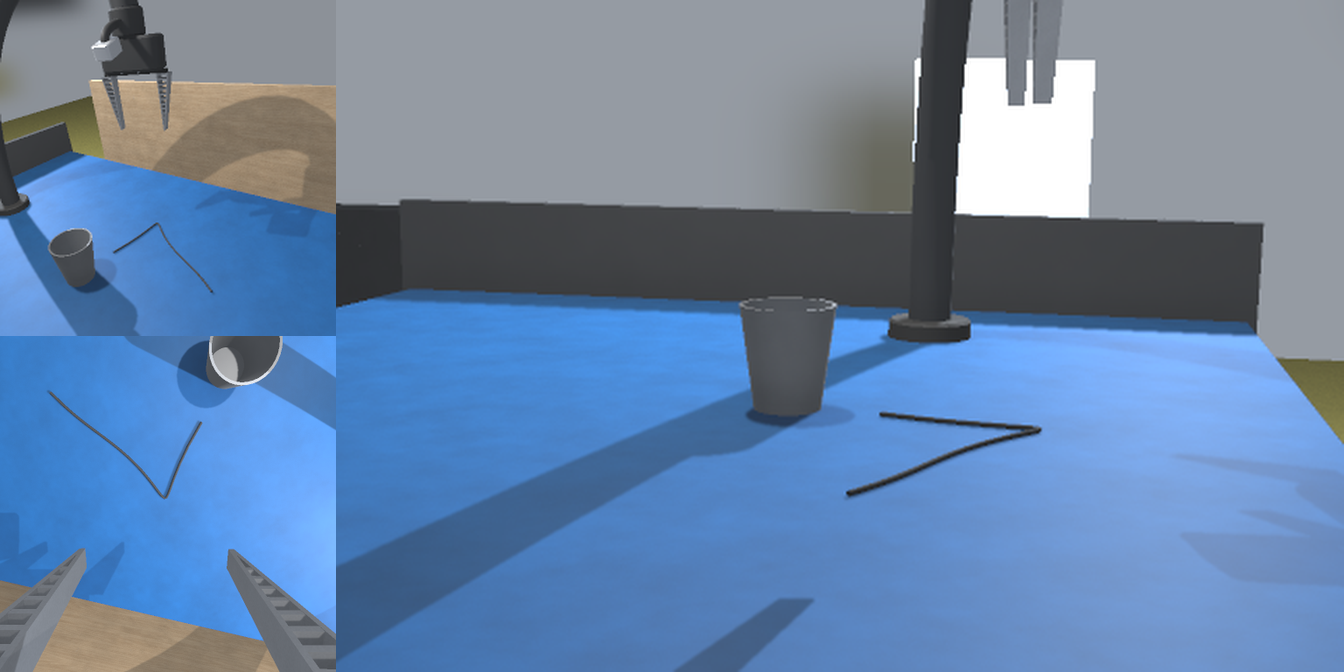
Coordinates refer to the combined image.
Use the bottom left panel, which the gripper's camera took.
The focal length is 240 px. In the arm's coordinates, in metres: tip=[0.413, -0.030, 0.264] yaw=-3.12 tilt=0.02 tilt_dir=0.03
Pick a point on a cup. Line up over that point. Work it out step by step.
Cup: pixel (241, 359)
Where the gripper would land: (159, 486)
Offset right in the image ≈ 0.114 m
Offset up in the image ≈ 0.181 m
Image right, in the arm's axes = (cos(yaw), sin(yaw)) = (cos(-3.12), sin(-3.12)) = (-1.000, -0.022)
Image up, in the arm's axes = (-sin(yaw), cos(yaw)) = (0.022, -1.000)
Move = offset right * image right + offset up * image up = 0.114 * (-1.000, -0.022) + 0.181 * (0.022, -1.000) = (-0.110, -0.184) m
Target = tip + move = (0.413, -0.030) + (-0.110, -0.184) = (0.303, -0.214) m
Distance to move = sqrt((-0.110)^2 + (-0.184)^2) = 0.214 m
Lined up before moving (within 0.02 m)? 0.214 >= 0.02, so no
